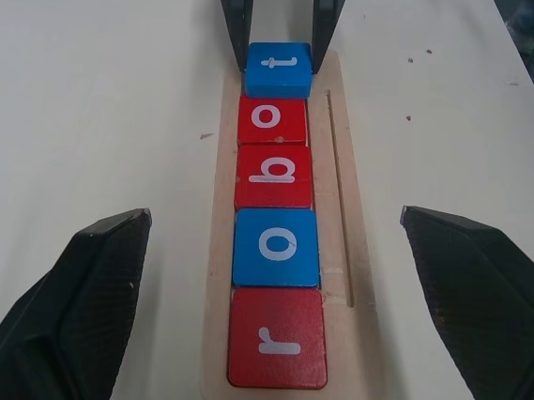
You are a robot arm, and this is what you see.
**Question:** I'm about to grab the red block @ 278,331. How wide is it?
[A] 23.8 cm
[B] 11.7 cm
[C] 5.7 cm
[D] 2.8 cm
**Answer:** D

